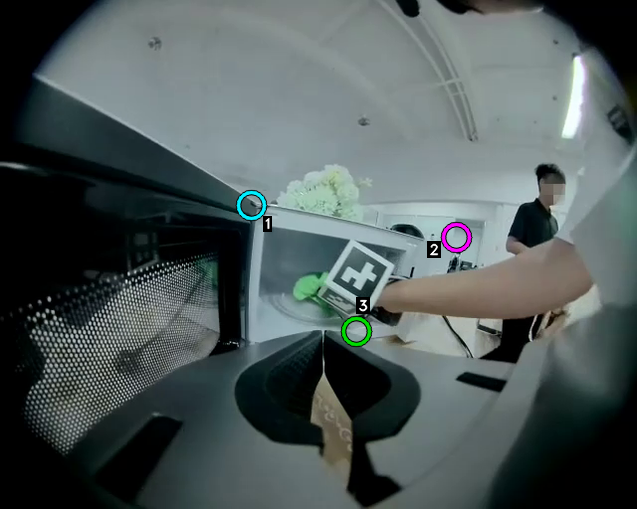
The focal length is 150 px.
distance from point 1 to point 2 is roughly 561.1 centimeters
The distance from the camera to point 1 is 17.3 centimeters.
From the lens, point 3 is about 29.0 centimeters away.
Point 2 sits 373.6 centimeters from the camera.
